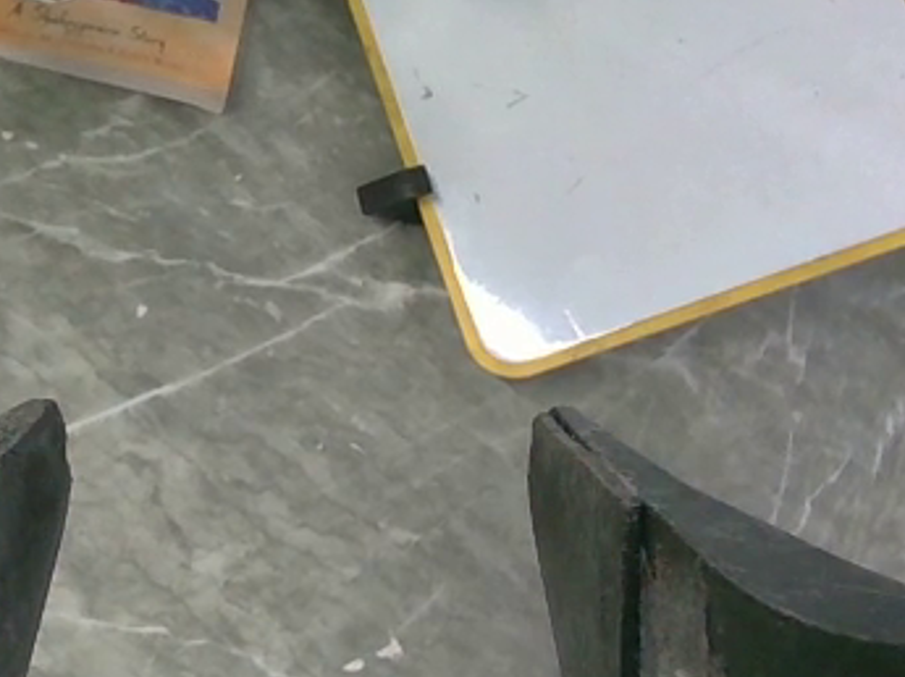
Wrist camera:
Does the white board @ (675, 95) fall inside a 40 centimetres radius around the gripper's fingertips?
=> yes
Could you work out how the white board @ (675, 95) must move to reach the small picture book @ (135, 3), in terms of the camera's left/right, up/down and forward/back? Use centimetres.
=> left: 22.6 centimetres, up: 4.8 centimetres, forward: 3.6 centimetres
